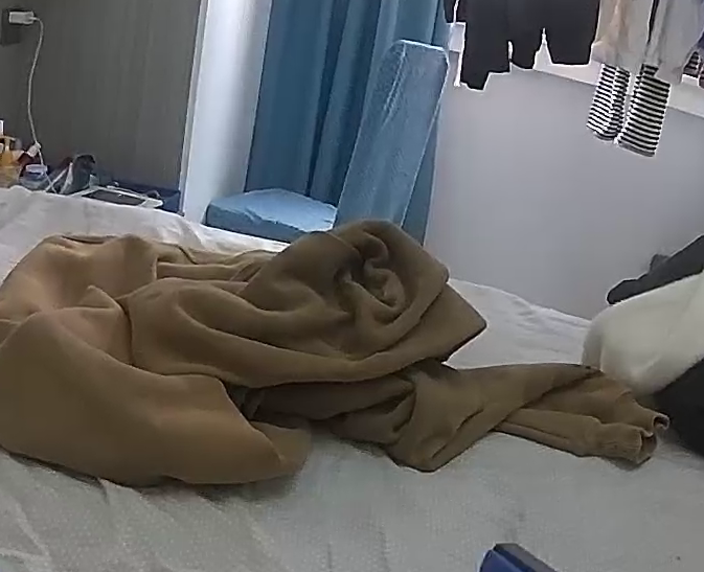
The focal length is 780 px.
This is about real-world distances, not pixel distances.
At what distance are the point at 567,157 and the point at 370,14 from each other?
84.7 centimetres

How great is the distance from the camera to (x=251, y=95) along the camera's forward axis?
263.9 centimetres

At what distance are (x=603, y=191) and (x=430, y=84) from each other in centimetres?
84.8

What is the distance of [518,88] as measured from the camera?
2.69 meters

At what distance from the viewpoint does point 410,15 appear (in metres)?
2.57

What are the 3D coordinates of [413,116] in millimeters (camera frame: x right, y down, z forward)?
(177, -470, 2165)

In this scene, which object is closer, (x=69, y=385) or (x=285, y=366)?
(x=69, y=385)

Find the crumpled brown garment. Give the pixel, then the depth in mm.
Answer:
(242,363), 796 mm

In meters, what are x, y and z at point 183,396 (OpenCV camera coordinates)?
(-0.157, 0.103, 0.724)

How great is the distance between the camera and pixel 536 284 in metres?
2.90

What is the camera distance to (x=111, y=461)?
0.68 metres

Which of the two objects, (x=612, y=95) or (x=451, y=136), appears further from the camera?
(x=451, y=136)

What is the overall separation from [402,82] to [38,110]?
3.206 ft

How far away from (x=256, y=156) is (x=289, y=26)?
47.9 cm

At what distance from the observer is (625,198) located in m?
2.79

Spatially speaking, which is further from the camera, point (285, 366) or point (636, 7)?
point (636, 7)

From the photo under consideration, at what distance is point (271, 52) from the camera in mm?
2691

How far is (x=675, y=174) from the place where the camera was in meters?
2.75
